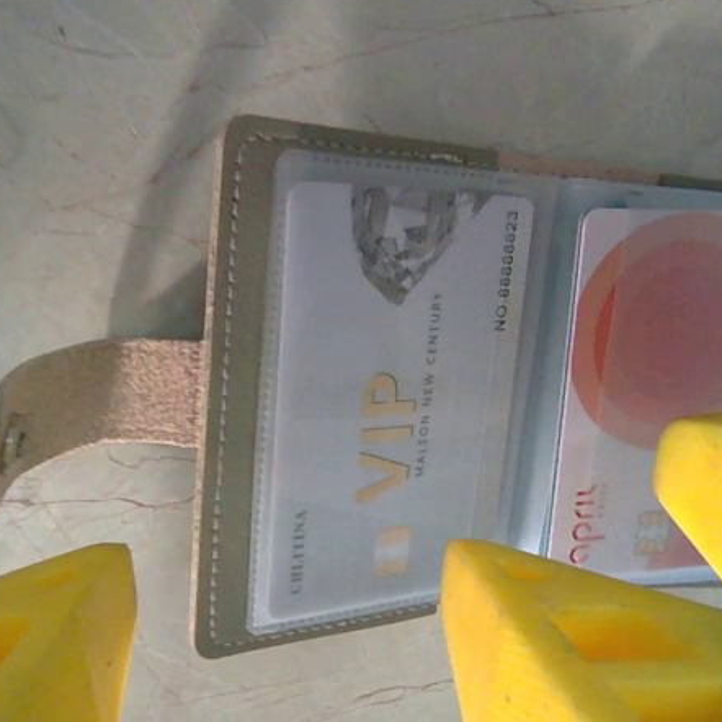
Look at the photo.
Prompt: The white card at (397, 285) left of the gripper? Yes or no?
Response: No.

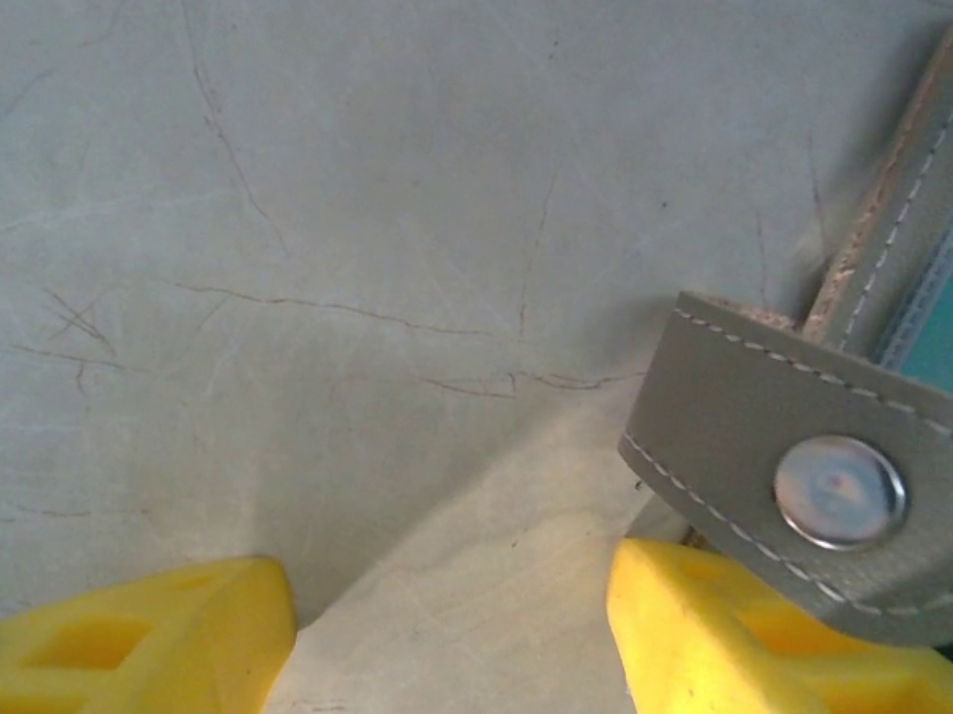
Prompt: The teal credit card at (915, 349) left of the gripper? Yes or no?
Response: No.

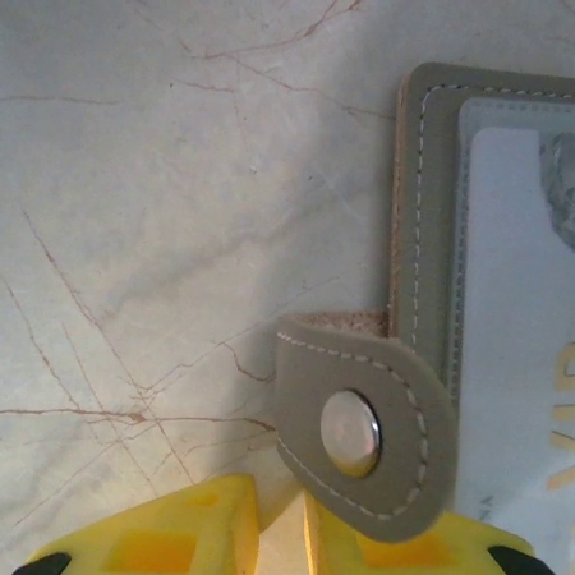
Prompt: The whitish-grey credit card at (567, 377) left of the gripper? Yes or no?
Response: No.

